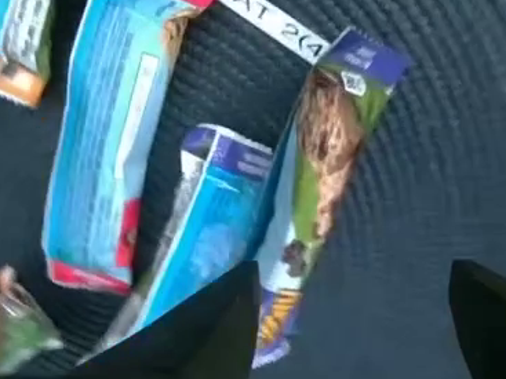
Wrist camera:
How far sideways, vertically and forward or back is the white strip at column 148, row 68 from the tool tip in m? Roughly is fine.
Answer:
Left 0.07m; up 0.04m; forward 0.06m.
